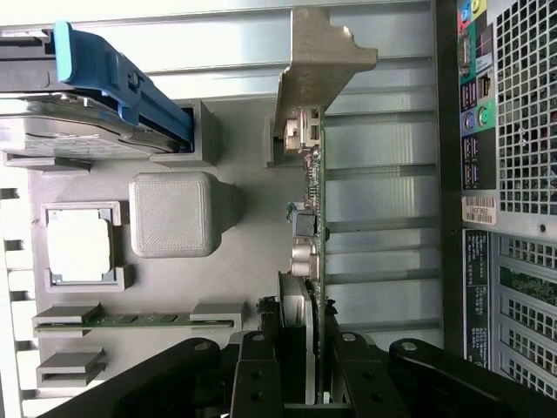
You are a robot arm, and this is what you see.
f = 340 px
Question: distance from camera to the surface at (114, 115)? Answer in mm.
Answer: 127

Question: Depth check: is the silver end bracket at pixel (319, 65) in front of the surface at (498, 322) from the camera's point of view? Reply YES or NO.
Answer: YES

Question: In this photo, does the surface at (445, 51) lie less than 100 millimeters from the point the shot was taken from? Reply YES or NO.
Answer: NO

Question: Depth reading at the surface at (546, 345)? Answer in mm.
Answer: 196

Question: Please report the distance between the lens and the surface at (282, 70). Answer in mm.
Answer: 253

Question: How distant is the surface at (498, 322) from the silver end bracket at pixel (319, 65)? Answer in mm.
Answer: 232

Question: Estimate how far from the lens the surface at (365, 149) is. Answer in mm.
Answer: 254

